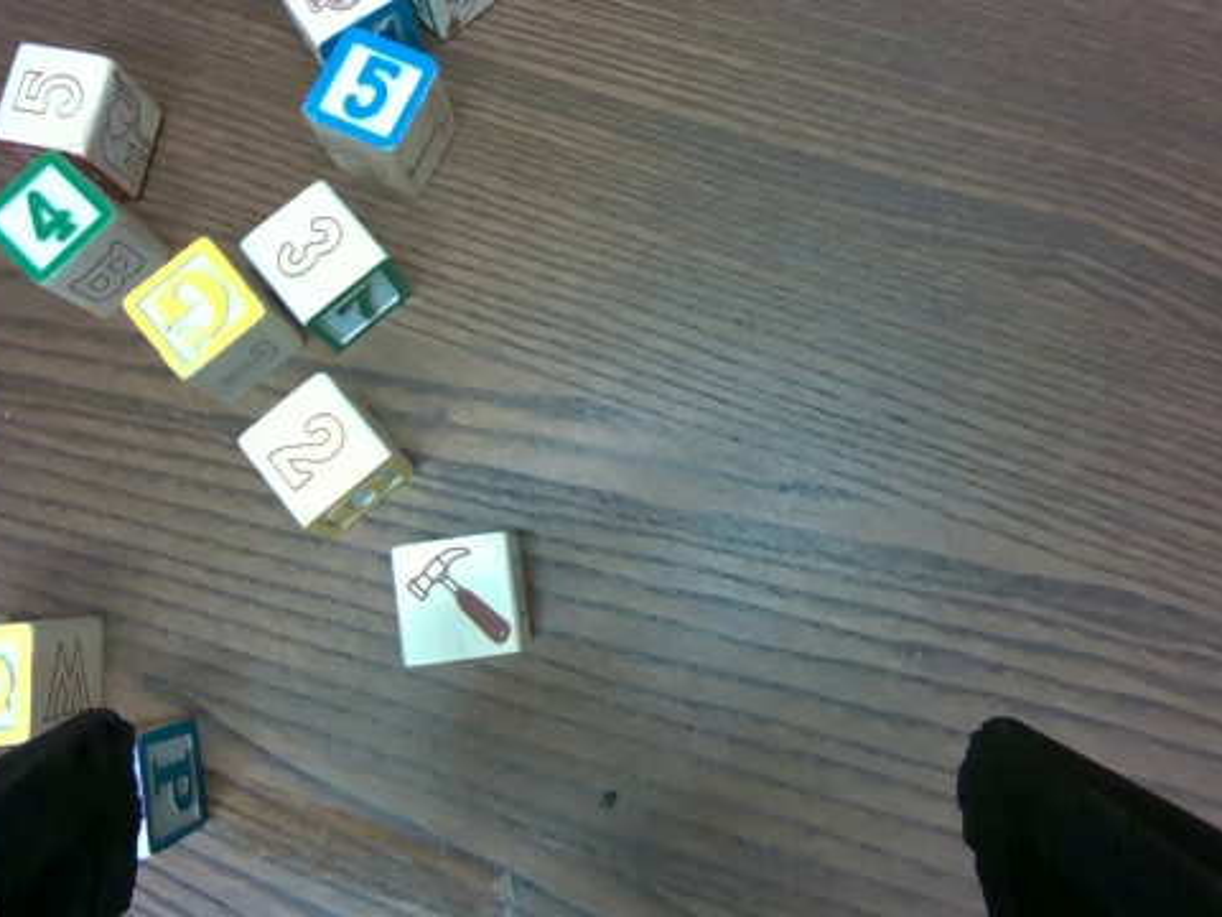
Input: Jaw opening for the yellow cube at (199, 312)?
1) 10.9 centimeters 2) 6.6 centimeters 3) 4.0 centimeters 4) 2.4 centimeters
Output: 3
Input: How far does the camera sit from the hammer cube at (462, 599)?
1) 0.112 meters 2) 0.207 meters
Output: 2
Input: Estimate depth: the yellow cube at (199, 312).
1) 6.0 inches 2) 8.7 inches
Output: 2
